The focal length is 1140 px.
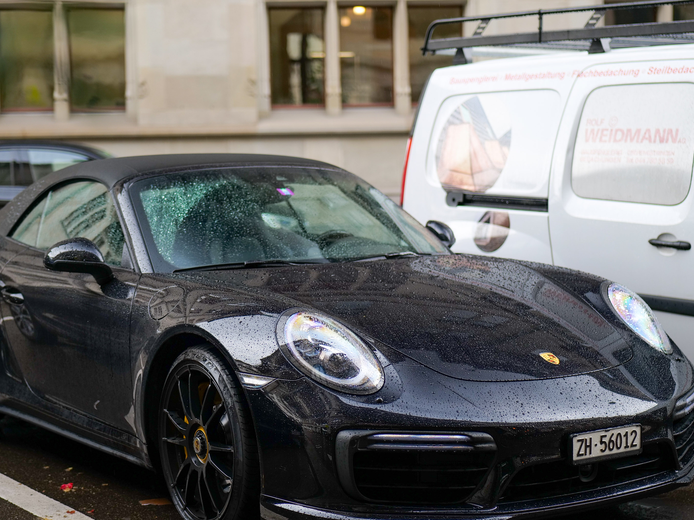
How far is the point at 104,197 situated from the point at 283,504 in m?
1.75

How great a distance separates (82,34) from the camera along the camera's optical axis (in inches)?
49.2

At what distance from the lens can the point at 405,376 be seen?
344 centimetres

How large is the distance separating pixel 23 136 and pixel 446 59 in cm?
1284

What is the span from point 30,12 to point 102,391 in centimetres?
316

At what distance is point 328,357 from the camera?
349 centimetres

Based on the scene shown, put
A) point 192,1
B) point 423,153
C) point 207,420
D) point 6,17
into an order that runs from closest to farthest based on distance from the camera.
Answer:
1. point 6,17
2. point 192,1
3. point 207,420
4. point 423,153

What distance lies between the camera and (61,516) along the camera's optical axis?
13.5 feet

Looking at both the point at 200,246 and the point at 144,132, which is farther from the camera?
the point at 144,132

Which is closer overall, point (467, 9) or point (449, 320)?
point (449, 320)

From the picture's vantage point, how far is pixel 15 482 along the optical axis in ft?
15.0

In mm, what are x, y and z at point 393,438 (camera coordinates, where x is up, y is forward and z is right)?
(-521, 3324, 136)

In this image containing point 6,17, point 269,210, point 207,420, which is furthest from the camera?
point 269,210

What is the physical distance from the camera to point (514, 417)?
3380 mm

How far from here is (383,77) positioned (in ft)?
50.2

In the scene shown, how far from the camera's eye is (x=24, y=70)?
1.26 m

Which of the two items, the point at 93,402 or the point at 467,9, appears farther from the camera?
the point at 467,9

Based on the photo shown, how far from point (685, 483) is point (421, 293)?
108 cm

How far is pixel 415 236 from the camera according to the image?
4861mm

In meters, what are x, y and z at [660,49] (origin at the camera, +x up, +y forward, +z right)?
(0.99, 5.44, 1.48)

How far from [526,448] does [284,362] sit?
0.77 m

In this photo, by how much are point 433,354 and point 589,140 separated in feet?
7.89

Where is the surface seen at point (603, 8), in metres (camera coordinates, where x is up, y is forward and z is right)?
(1.25, 5.75, 1.28)
